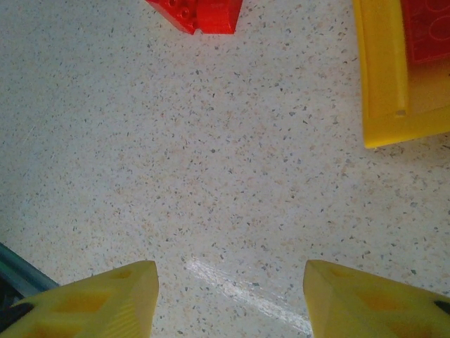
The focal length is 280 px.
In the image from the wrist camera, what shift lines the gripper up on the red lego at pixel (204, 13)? Left 2.0 centimetres, then up 9.0 centimetres
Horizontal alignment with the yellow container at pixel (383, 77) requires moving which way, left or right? Right
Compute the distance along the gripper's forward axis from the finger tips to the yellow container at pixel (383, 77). Roughly 8.1 centimetres
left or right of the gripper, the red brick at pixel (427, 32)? Right
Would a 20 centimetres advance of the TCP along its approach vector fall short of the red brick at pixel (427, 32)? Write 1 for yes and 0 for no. 0
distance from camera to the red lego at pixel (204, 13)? Roughly 22.4 centimetres
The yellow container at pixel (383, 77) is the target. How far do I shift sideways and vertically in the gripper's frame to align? Right 8.0 centimetres, then up 5.3 centimetres
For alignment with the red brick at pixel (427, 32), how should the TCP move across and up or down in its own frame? Right 10.7 centimetres, then up 7.5 centimetres
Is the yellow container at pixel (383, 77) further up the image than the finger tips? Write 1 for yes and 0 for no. 1
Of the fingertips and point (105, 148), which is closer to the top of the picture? Point (105, 148)
